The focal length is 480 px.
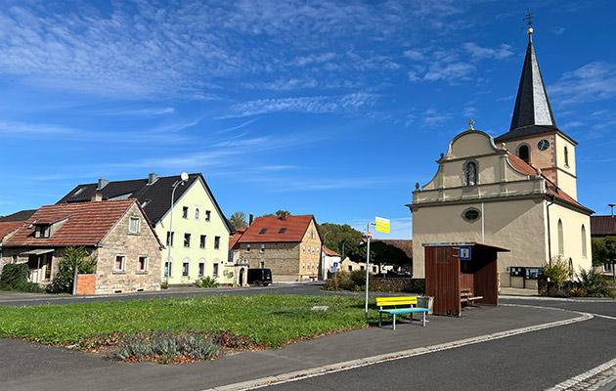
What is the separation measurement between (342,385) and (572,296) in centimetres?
2822

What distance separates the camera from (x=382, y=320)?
14.0 m

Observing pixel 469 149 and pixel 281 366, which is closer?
pixel 281 366

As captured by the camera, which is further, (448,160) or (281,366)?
(448,160)

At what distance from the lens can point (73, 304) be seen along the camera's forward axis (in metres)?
19.1

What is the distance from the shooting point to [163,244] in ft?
127

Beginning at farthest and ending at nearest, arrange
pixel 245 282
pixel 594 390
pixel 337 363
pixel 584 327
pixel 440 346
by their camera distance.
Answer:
pixel 245 282 > pixel 584 327 > pixel 440 346 > pixel 337 363 > pixel 594 390

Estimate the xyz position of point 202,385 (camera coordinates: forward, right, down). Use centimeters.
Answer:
(684, -150, 271)

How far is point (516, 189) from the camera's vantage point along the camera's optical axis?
36.4 m

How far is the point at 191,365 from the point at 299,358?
6.38ft

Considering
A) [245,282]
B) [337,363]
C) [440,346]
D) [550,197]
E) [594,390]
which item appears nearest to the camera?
[594,390]

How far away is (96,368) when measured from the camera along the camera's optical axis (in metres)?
7.85

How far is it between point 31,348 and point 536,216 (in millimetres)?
33848

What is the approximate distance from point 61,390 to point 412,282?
3035 cm

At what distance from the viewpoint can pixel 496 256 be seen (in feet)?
68.2

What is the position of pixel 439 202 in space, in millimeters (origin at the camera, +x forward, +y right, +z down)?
(40344, 11054, 616)

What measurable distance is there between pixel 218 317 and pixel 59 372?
6.77 m

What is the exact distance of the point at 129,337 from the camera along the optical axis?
29.8ft

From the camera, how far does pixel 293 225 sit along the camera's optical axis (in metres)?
66.2

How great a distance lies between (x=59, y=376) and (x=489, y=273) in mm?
17681

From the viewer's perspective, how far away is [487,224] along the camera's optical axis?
123 ft

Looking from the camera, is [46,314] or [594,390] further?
[46,314]

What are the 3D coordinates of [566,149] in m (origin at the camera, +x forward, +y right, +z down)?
(45.44, 24.48, -4.40)
